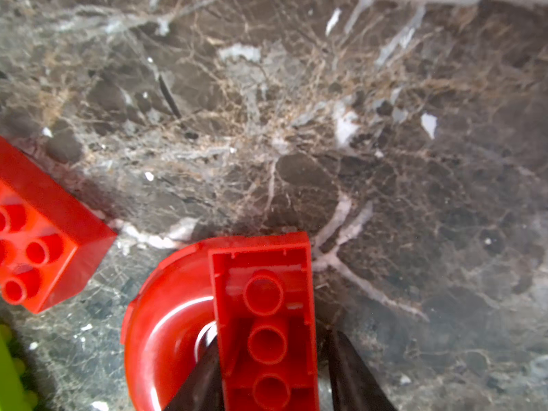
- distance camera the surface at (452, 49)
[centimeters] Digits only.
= 8.2
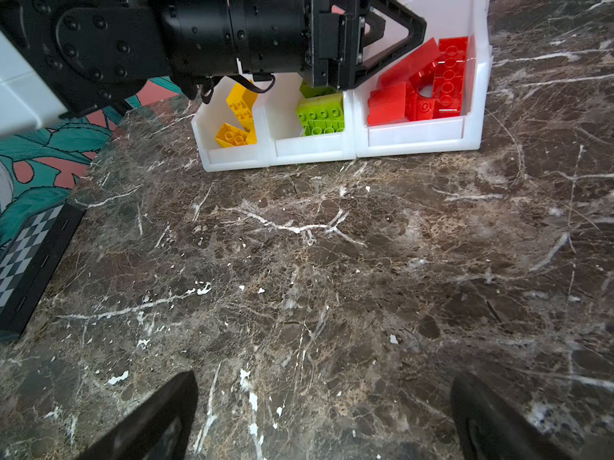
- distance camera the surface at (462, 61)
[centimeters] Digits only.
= 28.8
